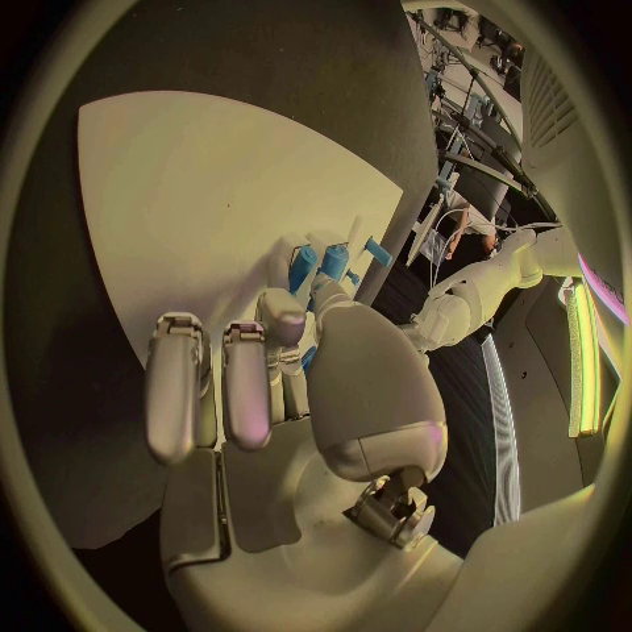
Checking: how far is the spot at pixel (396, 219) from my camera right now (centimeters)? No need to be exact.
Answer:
roughly 34 cm
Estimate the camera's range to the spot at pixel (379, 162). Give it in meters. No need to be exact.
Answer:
roughly 0.16 m
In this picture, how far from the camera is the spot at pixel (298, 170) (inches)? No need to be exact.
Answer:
roughly 4 in
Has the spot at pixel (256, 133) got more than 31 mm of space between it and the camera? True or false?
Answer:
true
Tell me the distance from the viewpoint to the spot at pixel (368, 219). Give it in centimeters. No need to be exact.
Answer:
roughly 22 cm
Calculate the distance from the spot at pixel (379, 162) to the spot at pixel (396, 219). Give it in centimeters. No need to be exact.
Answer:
roughly 21 cm
